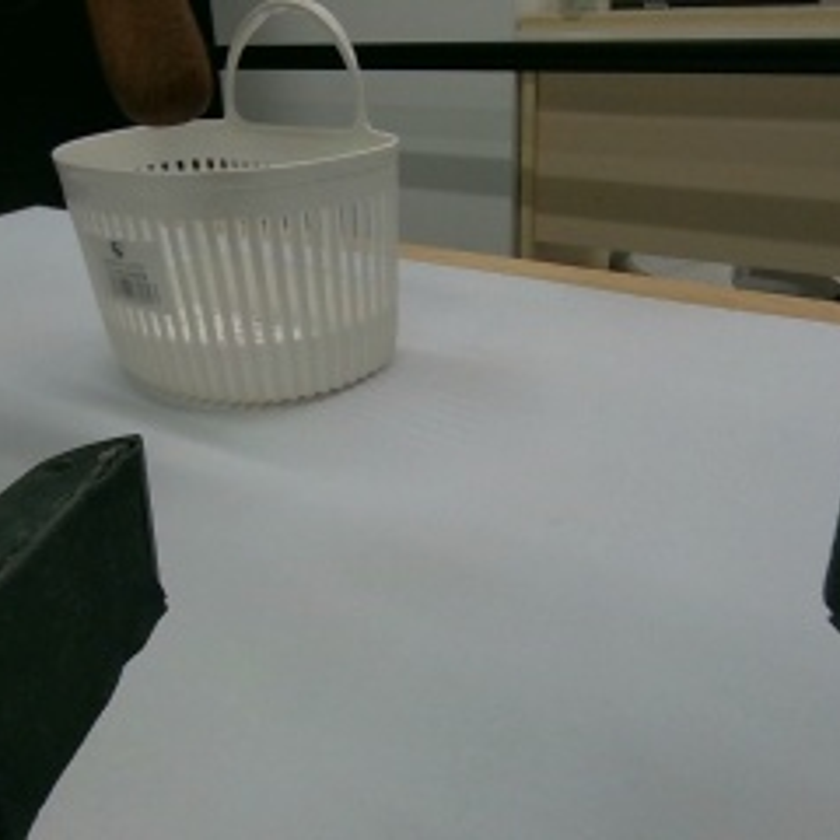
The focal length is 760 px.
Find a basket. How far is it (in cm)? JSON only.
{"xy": [236, 211], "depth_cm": 28.7}
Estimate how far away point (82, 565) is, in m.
0.076
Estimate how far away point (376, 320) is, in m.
0.341
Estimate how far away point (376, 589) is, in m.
0.226
